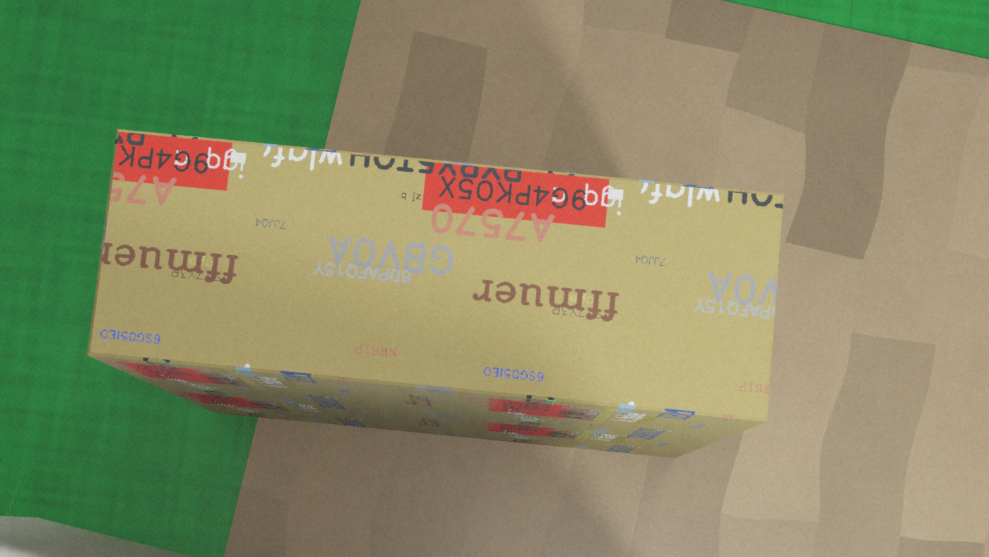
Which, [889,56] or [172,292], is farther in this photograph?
[889,56]

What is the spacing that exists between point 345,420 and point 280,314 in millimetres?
176

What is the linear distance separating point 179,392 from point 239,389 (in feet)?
0.155

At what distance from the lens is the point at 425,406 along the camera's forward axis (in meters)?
0.502

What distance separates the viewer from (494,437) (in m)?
0.623

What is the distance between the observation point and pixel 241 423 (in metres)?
0.646

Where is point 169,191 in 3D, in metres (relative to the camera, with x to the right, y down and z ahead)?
(-0.083, -0.022, 0.442)

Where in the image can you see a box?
(438, 294)

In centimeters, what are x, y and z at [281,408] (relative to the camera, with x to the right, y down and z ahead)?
(-7.1, 4.3, 57.6)

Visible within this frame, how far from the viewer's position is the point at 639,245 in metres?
0.441

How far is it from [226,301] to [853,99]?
0.314 meters

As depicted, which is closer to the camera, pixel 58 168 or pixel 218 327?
pixel 218 327

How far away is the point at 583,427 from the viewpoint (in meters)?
0.526

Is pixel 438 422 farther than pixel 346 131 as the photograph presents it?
No

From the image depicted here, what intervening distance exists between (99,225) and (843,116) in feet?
0.937

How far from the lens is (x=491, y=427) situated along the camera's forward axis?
0.568 meters

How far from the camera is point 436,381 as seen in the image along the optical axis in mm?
436

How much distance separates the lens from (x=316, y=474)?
25.28 inches
